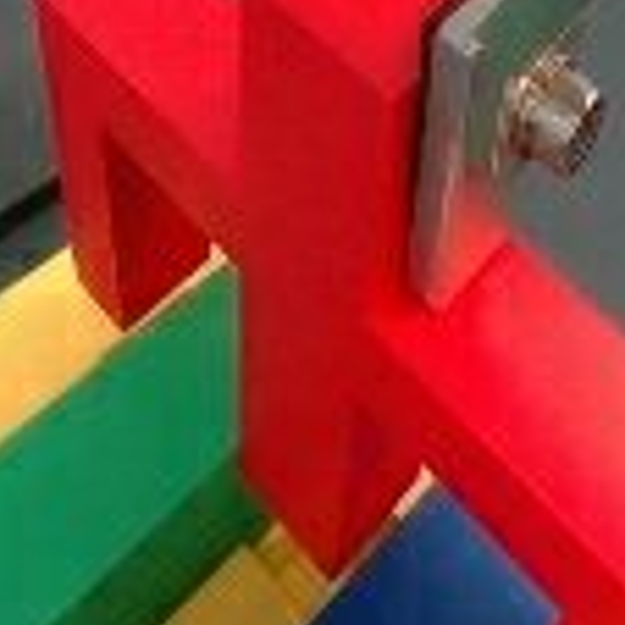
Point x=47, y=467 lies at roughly 194 millimetres from the camera.
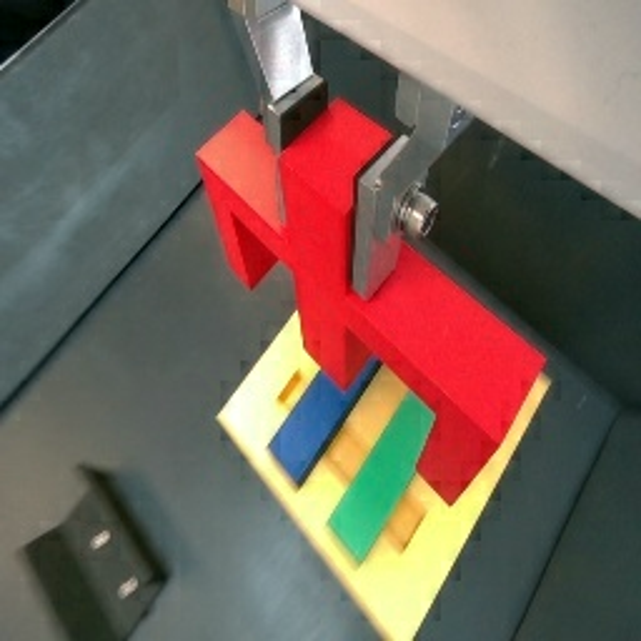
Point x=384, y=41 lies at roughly 79 millimetres from the camera.
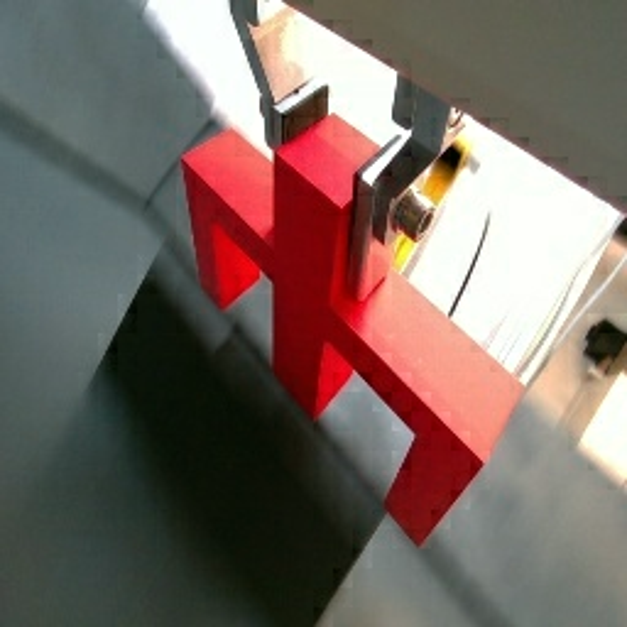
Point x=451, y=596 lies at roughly 279 millimetres from the camera.
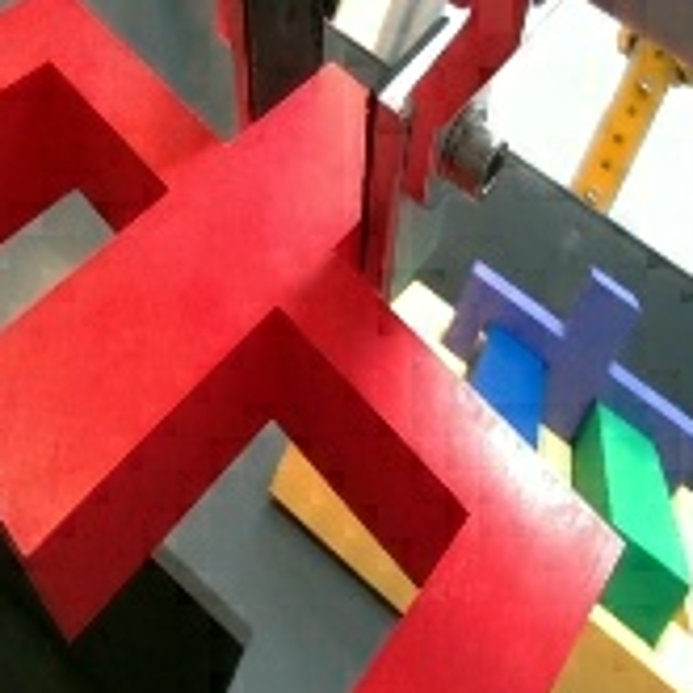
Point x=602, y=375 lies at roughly 412 millimetres from the camera.
